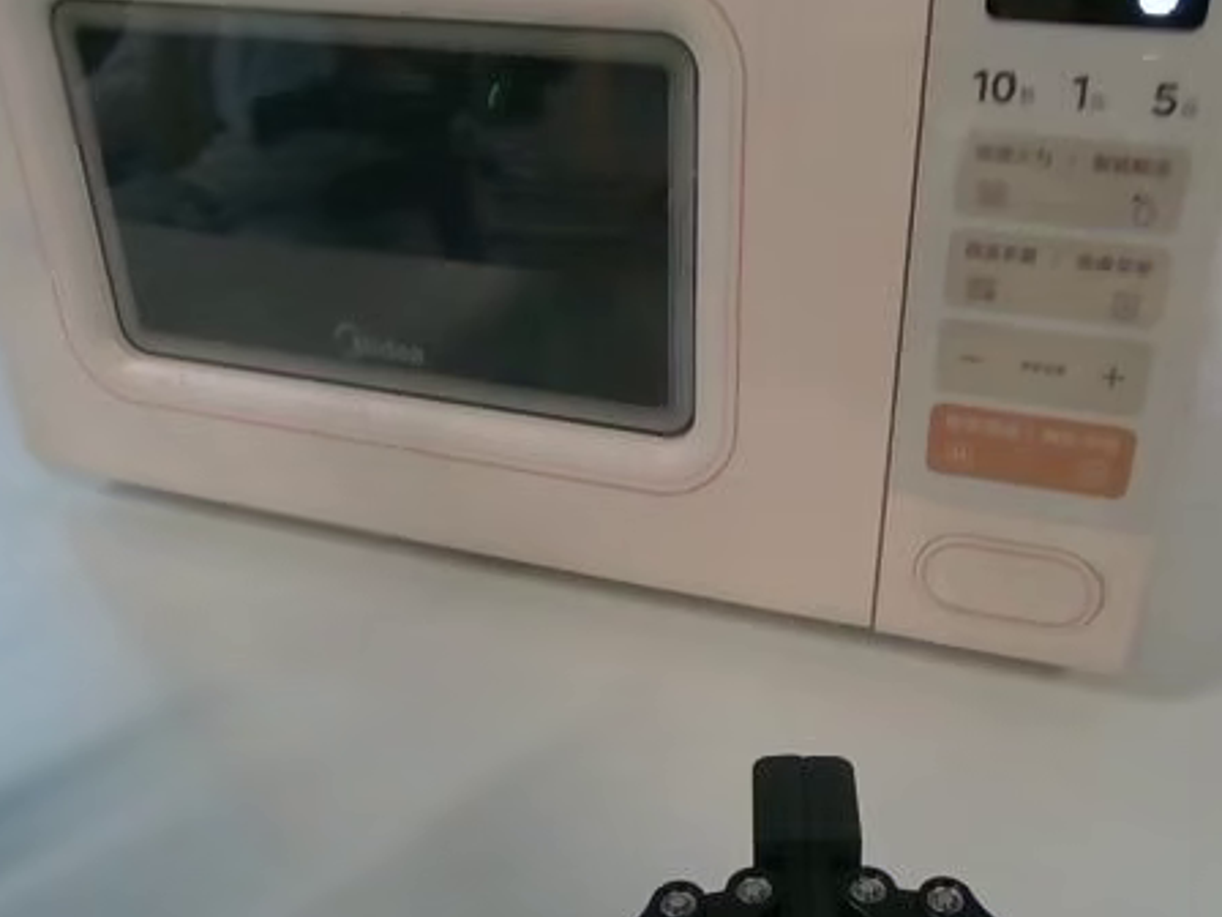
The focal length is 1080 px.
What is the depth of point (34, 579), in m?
0.383
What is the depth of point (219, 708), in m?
0.328
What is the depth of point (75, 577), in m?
0.385
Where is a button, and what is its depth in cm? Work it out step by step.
Location: (1037, 585)
Opposite edges: (921, 573), (1103, 593)
Size in the image = sqrt((1103 - 921)**2 + (593 - 573)**2) = 183 px
True size ~ 5.4 cm
Depth = focal length * true size / size in the image = 1080 * 5.4 / 183 = 31.9 cm
